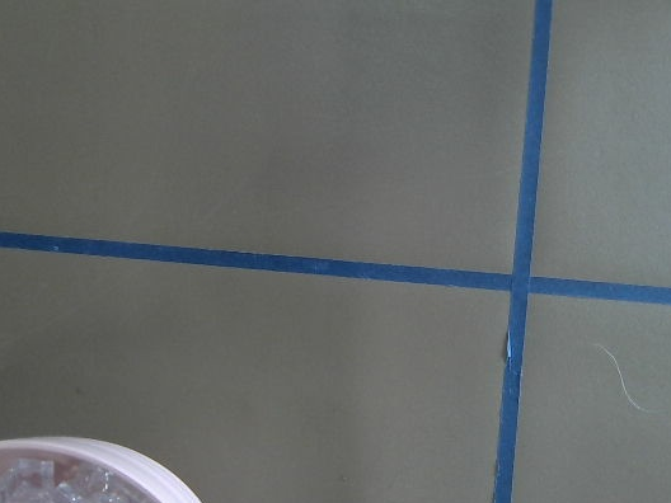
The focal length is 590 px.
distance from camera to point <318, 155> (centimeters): 36.3
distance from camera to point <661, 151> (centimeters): 34.6
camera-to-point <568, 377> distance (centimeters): 34.4
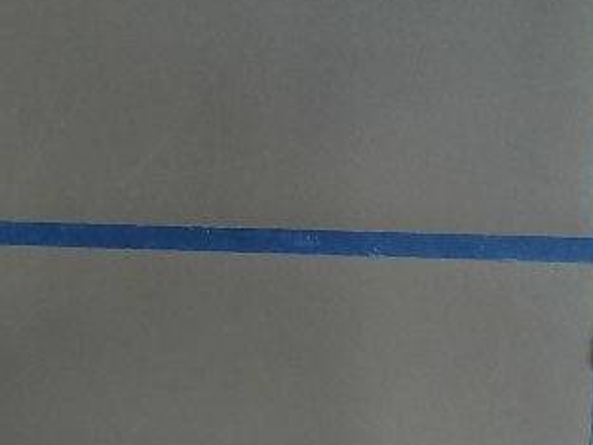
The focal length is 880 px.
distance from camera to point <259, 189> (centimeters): 35.9
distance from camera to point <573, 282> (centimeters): 34.1
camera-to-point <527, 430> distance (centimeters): 33.8
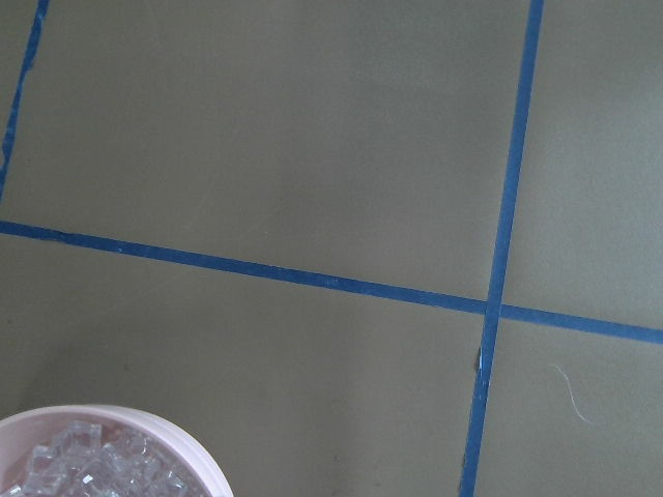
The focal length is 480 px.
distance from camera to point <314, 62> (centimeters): 37.9
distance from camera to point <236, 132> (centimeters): 37.8
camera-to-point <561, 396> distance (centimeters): 34.4
